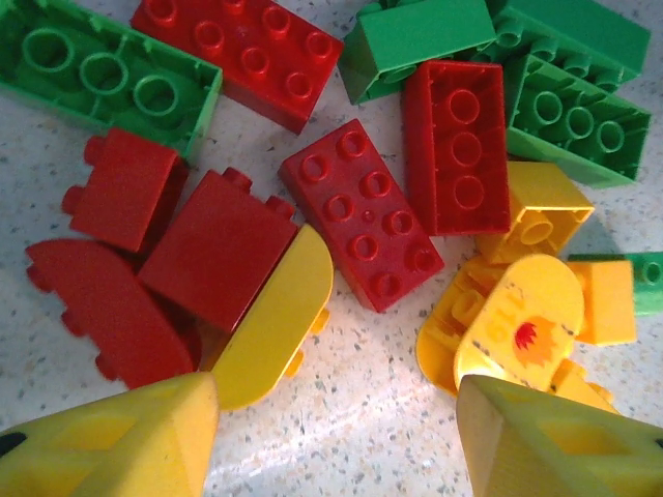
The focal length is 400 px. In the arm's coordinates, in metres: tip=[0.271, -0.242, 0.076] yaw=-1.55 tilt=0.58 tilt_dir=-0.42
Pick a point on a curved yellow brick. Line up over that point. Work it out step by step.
Curved yellow brick: at (275, 316)
Where the gripper would land: (305, 358)
Offset right in the picture ≈ -0.011 m
Offset up in the picture ≈ 0.015 m
Picture right, in the arm's axes = (cos(yaw), sin(yaw)) = (cos(-1.55), sin(-1.55)) = (0.021, -1.000)
Picture up, in the arm's axes = (-sin(yaw), cos(yaw)) = (1.000, 0.021)
Move = offset right · picture right + offset up · picture up = -0.011 · (0.021, -1.000) + 0.015 · (1.000, 0.021) = (0.015, 0.011) m
Goal = tip + move = (0.271, -0.242) + (0.015, 0.011) = (0.286, -0.231) m
Length of the move = √(0.015² + 0.011²) = 0.019 m
Lined up before the move (within 0.02 m)? 0.019 < 0.02, so yes
